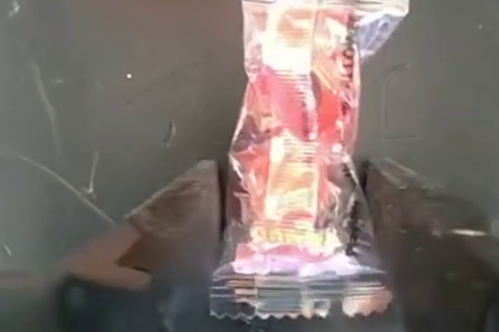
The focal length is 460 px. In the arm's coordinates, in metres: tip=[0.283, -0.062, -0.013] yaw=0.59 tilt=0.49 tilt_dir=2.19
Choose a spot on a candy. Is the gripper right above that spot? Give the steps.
Candy: at (306, 140)
Going straight down, the gripper lands at: (290, 187)
Offset right in the image ≈ 0.003 m
Offset up in the image ≈ 0.011 m
Image right, in the arm's axes = (cos(yaw), sin(yaw)) = (cos(0.59), sin(0.59)) = (0.831, 0.556)
Image up, in the arm's axes = (-sin(yaw), cos(yaw)) = (-0.556, 0.831)
Move = offset right × image right + offset up × image up = 0.003 × (0.831, 0.556) + 0.011 × (-0.556, 0.831) = (-0.004, 0.011) m
New position = tip + move = (0.283, -0.062) + (-0.004, 0.011) = (0.279, -0.051) m
Distance to move = √((-0.004)² + 0.011²) = 0.012 m
Lined up (within 0.02 m)? 0.012 < 0.02, so yes
